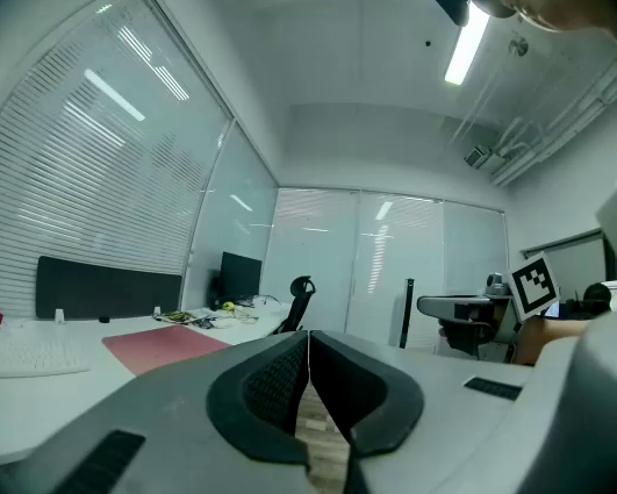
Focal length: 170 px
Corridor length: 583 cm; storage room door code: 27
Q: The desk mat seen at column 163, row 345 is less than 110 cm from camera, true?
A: Yep.
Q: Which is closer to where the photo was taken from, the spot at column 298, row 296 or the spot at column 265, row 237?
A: The spot at column 298, row 296.
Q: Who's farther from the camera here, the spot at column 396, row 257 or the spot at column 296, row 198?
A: The spot at column 296, row 198.
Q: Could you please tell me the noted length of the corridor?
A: 583 cm
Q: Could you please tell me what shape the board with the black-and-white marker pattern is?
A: The board is roughly square.
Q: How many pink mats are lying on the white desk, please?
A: There is one pink mat on the desk.
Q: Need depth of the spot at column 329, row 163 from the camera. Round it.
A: 239 cm.
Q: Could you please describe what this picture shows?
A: It shows a wide-angle view of an office with glass partition walls, blinds and white desks, seen from behind a gripper with two dark-lined jaws.
